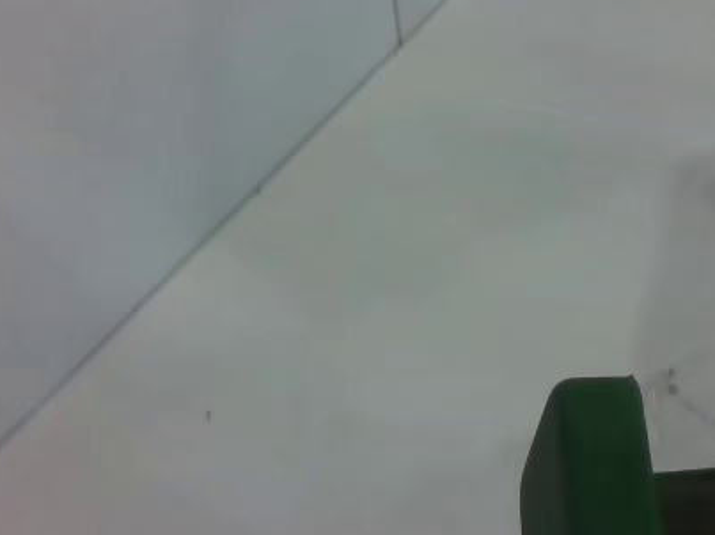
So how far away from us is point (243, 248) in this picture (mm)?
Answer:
532 mm.
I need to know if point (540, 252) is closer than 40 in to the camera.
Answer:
Yep
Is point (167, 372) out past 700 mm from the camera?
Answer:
Nope
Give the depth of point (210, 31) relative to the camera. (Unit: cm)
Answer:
Estimated at 48.7 cm.
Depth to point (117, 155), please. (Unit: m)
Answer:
Roughly 0.463 m from the viewpoint.
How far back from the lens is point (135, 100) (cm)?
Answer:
Roughly 46.1 cm.
